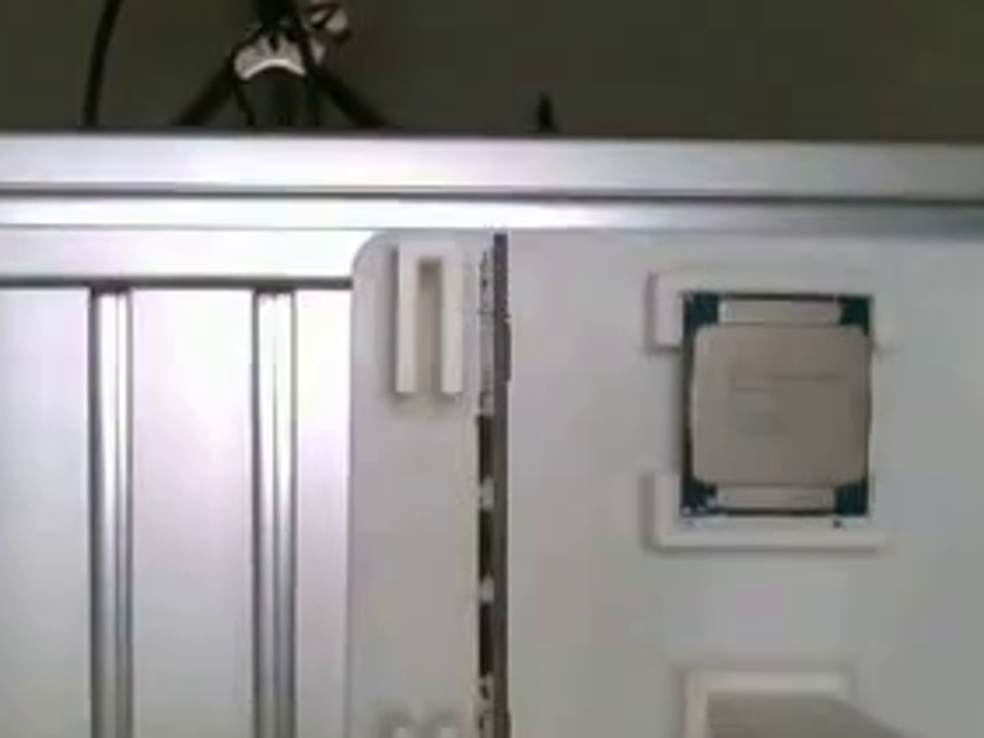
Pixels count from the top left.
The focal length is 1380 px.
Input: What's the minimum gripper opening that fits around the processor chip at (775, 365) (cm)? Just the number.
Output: 4.3
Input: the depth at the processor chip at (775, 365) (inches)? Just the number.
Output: 12.6
